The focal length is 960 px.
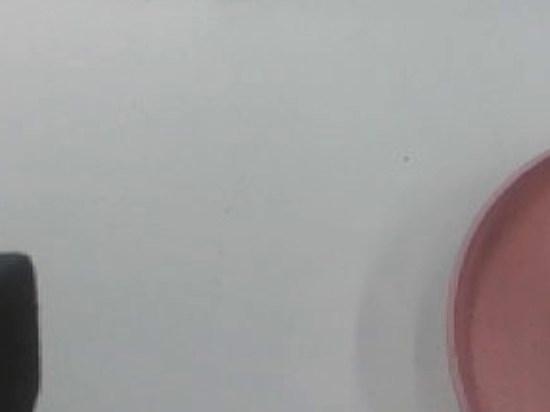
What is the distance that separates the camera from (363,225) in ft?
1.40

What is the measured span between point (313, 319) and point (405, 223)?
61mm

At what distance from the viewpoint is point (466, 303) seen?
396mm

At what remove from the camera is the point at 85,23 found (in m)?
0.52

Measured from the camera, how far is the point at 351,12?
19.95 inches

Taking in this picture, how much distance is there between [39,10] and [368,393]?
0.923 ft

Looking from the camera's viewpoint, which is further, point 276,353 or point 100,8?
point 100,8

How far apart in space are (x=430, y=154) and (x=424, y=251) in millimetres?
54

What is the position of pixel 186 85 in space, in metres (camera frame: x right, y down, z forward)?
(-0.045, -0.061, 0.484)

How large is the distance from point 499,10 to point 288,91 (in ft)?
0.41

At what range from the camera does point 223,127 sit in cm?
46.5

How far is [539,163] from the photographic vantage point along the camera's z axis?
412 mm

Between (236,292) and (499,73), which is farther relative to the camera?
(499,73)

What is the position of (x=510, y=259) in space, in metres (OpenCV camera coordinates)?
(0.100, 0.023, 0.409)

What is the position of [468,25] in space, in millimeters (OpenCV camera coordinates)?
(102, -95, 495)

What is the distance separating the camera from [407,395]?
378mm

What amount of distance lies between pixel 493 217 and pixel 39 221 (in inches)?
7.86

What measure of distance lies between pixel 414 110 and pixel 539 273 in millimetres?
104

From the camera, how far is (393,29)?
1.630 feet

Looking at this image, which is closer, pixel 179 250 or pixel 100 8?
pixel 179 250

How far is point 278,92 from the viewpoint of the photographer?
47.6 centimetres
